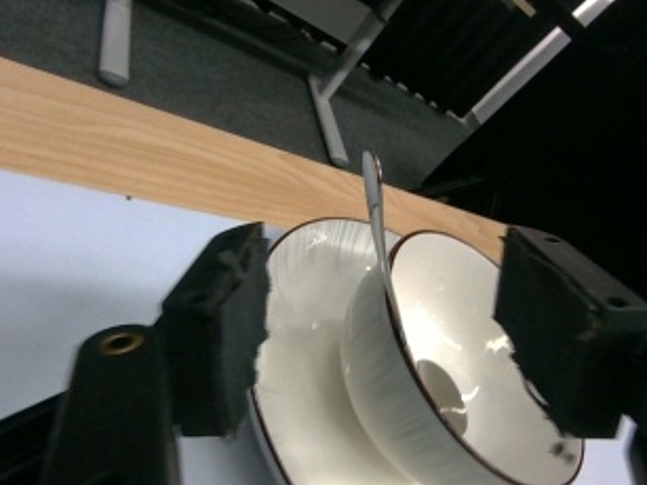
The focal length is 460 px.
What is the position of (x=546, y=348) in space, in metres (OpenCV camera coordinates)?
(0.043, 0.020, 0.086)

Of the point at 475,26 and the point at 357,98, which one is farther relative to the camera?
the point at 475,26

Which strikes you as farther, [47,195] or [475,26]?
[475,26]

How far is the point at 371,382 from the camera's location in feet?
0.534

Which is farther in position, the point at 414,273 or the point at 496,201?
the point at 496,201

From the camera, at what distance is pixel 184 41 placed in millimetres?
1506

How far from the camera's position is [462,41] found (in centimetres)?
228.0

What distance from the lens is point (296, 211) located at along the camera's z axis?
318 mm

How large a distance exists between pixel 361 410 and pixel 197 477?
0.205ft

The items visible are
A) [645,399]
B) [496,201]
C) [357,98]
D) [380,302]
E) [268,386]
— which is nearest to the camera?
[645,399]

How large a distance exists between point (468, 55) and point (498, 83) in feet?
1.089

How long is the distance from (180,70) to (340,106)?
71.1cm

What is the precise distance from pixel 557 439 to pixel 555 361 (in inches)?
5.34

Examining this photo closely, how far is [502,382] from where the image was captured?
0.222m

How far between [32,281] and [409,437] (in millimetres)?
144

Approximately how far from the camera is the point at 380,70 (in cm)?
231.9

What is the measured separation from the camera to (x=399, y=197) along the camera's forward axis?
16.59 inches

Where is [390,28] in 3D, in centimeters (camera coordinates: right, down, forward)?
(31.8, -100.5, 213.6)

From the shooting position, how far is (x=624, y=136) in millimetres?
1204

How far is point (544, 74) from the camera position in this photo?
1.368 m

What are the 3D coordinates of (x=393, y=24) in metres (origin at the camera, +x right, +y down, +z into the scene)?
(0.325, -1.017, 2.119)

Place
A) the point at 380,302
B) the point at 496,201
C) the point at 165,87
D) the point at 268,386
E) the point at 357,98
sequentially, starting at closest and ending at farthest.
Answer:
the point at 380,302, the point at 268,386, the point at 165,87, the point at 496,201, the point at 357,98

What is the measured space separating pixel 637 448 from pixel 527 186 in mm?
1467
